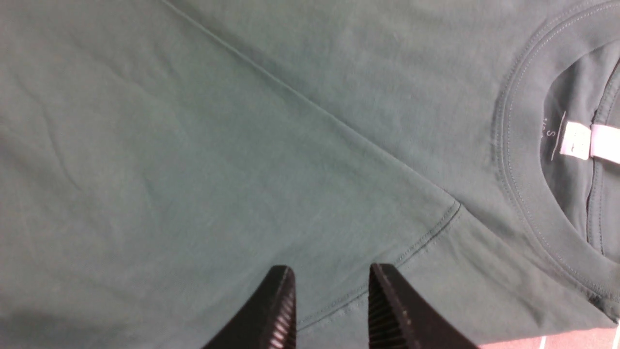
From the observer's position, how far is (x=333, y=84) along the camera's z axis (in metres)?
0.262

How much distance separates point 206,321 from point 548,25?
0.894 feet

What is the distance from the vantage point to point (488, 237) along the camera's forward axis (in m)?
0.270

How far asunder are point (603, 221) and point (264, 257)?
21.4 cm

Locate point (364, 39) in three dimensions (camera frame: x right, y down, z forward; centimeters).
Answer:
(2.7, -8.6, 26.5)

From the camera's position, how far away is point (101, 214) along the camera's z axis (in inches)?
9.47

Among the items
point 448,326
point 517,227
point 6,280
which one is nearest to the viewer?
point 448,326

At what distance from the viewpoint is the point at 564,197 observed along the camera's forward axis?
0.274 meters

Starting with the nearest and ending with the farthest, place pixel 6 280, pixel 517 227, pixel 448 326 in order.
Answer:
pixel 448 326, pixel 6 280, pixel 517 227

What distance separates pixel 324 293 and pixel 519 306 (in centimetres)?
12.3

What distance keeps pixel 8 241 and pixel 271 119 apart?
0.154 m

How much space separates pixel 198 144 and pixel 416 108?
5.15 inches

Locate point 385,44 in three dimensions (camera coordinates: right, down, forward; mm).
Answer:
(40, -84, 266)

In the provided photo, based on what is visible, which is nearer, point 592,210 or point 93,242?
point 93,242

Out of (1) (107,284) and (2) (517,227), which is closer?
(1) (107,284)

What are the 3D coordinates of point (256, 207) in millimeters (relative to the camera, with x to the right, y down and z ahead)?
(-36, 14, 253)

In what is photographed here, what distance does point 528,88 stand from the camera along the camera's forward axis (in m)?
0.274

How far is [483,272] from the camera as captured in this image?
270 mm

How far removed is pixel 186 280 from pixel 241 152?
78mm

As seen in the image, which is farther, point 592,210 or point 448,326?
point 592,210

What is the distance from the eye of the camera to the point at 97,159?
241 millimetres

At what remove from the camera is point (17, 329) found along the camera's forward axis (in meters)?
0.232

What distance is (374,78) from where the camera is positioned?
0.265m
